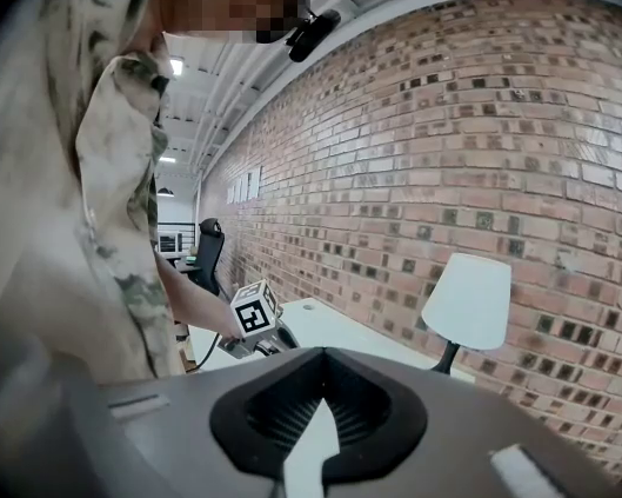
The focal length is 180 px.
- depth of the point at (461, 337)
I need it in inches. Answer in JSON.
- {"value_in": 10.3}
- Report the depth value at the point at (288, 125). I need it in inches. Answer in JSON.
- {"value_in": 46.3}
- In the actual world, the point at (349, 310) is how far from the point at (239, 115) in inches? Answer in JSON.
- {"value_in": 122.5}
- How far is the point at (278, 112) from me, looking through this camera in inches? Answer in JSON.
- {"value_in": 52.5}
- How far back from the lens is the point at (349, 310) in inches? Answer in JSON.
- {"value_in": 29.1}
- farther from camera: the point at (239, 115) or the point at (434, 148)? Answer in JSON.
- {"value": "point at (239, 115)"}
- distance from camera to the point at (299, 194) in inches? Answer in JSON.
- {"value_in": 41.0}
